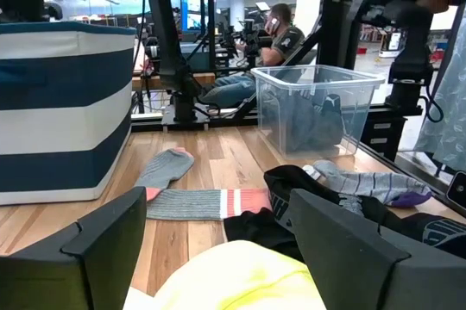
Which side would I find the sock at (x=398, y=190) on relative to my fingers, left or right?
Right.

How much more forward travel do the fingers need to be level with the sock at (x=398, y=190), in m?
About 0.267 m.

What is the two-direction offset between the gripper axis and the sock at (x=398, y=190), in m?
Right 0.284 m, down 0.128 m.

